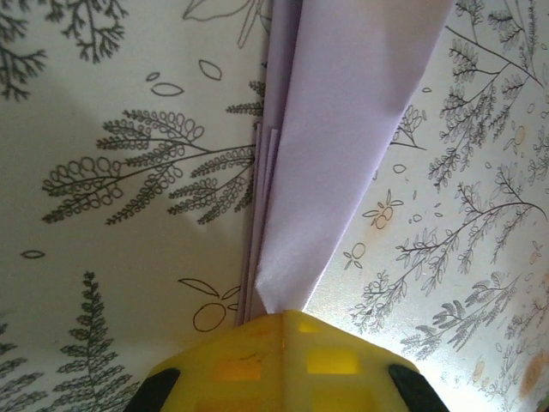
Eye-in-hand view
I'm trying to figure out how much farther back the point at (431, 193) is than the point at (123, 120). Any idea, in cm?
6.2 centimetres.

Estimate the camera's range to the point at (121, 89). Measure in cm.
6.2 centimetres.

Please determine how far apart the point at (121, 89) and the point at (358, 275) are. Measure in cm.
8.9 centimetres.

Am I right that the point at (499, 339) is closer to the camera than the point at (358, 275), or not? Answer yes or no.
No.

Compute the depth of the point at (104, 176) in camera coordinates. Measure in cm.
6.4 centimetres.

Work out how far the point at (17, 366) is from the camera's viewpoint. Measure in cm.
6.3 centimetres.

